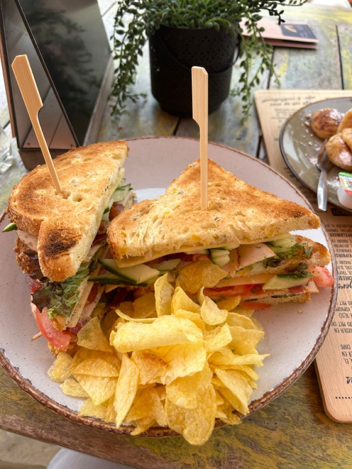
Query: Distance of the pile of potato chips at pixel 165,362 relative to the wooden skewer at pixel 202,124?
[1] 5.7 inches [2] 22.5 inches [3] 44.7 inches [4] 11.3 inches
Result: 1
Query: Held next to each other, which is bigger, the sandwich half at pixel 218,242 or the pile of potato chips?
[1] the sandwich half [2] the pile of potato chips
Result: 1
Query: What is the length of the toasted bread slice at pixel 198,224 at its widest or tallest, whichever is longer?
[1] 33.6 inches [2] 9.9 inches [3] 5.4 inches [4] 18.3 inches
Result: 3
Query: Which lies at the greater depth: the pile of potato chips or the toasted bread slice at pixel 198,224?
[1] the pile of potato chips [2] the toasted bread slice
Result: 2
